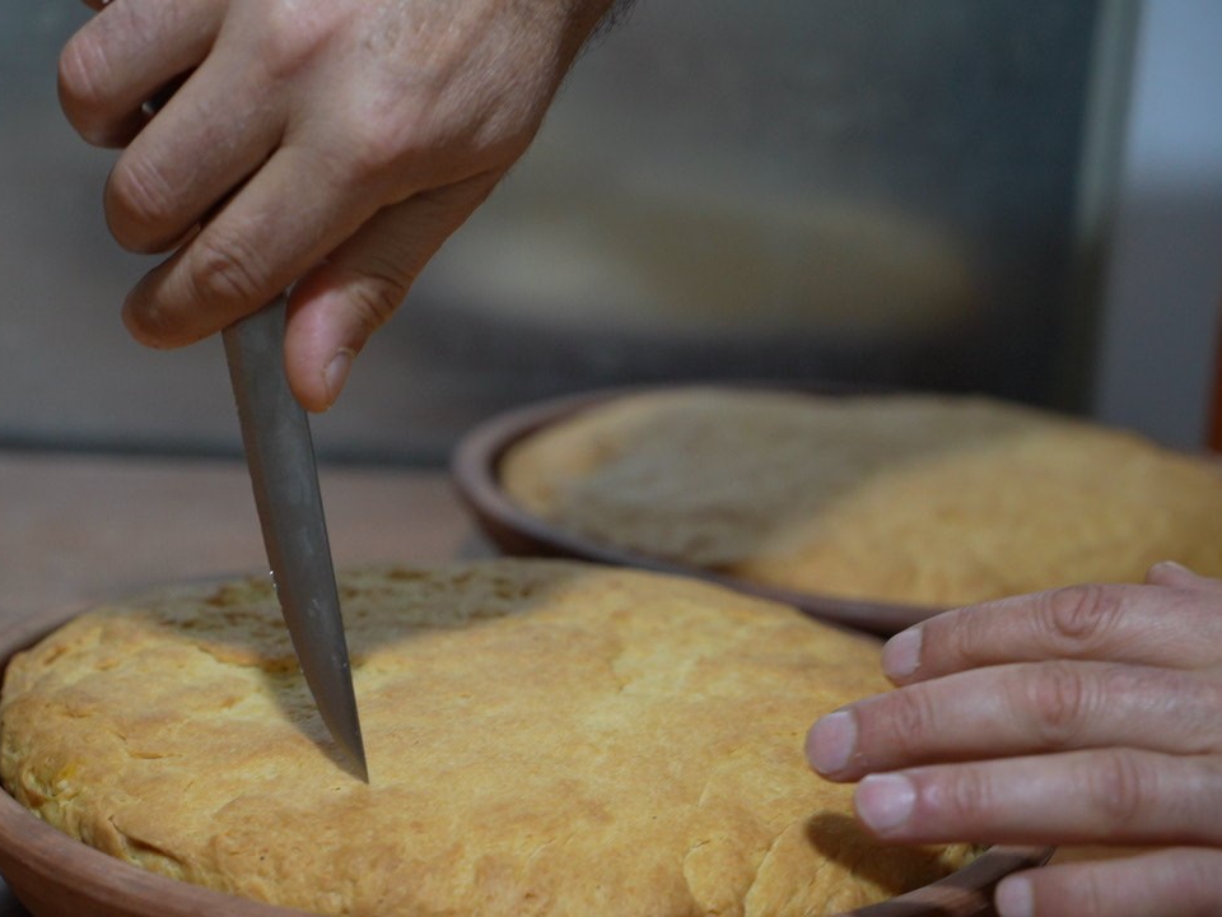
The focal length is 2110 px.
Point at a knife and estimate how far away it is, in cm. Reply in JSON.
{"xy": [294, 521], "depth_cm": 56.6}
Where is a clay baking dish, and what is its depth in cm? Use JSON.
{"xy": [136, 892], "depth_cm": 49.9}
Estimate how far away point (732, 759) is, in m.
0.567
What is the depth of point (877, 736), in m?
0.530
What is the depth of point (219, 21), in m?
0.525
